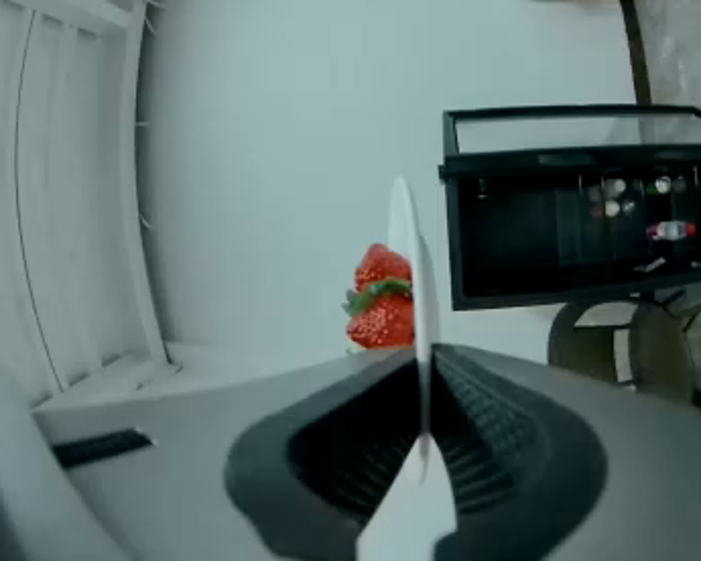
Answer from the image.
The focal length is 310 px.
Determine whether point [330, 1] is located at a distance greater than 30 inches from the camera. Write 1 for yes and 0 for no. 1
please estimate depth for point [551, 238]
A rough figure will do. Approx. 36 inches.
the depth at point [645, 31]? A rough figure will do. Approx. 27 inches.
